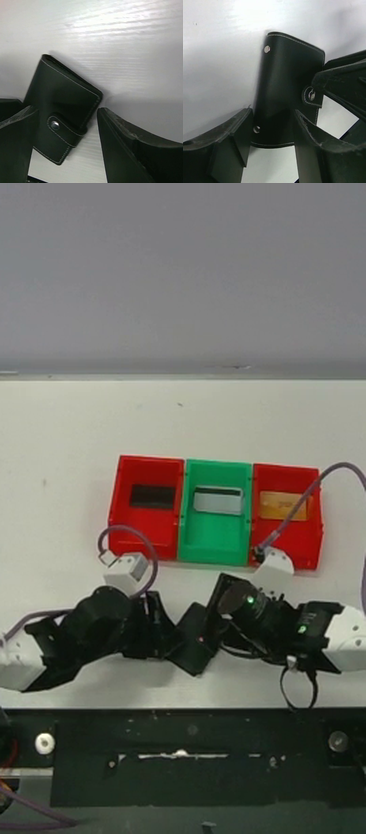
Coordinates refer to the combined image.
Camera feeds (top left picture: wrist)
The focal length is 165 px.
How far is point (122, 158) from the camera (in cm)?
8.2
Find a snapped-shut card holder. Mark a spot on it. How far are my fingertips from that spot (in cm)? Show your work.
Where the fingertips would meet: at (66, 111), depth ≈ 14.9 cm
Snapped-shut card holder: at (62, 99), depth ≈ 16.2 cm
Forward = object depth - fingertip depth = 16.2 - 14.9 = 1.3 cm
Right of the fingertips ≈ -0.5 cm
Down from the fingertips ≈ -1.0 cm
Distance = sqrt(forward^2 + right^2 + down^2) = sqrt(1.3^2 + (-0.5)^2 + (-1.0)^2) = 1.7 cm
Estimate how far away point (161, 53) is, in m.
0.131
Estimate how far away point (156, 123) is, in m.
0.145
